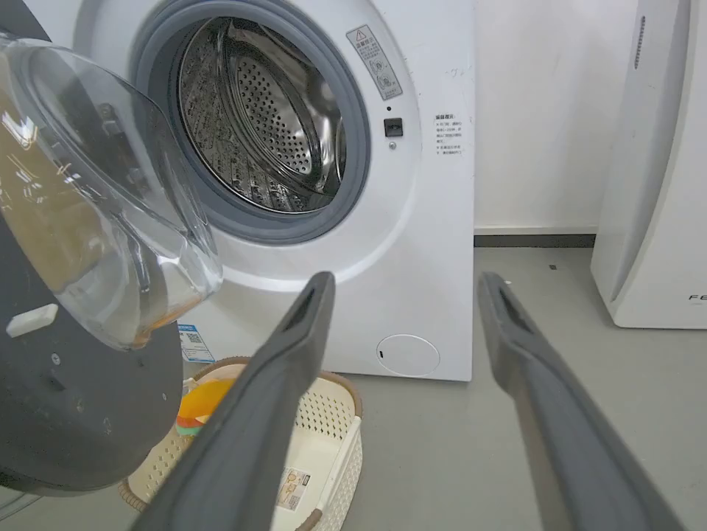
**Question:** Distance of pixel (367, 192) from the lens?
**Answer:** 50.7 centimeters.

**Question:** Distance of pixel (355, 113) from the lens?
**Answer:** 45.0 centimeters.

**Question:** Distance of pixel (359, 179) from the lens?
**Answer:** 49.8 centimeters.

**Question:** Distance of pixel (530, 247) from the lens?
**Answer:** 101.6 centimeters.

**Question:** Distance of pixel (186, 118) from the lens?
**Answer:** 61.1 centimeters.

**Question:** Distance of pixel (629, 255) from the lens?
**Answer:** 63.8 centimeters.

